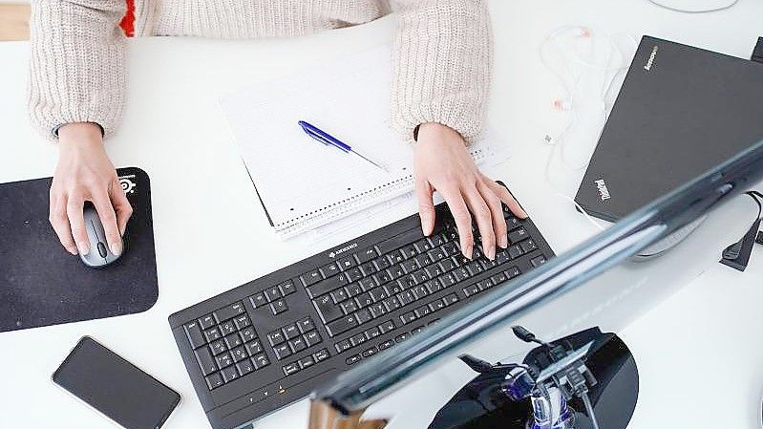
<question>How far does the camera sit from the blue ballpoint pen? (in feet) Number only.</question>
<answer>5.4</answer>
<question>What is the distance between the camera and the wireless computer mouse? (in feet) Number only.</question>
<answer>5.1</answer>
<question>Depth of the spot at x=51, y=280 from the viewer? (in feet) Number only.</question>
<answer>5.0</answer>
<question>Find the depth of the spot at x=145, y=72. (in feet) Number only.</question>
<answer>5.7</answer>
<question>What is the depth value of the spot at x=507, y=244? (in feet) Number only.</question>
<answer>5.2</answer>
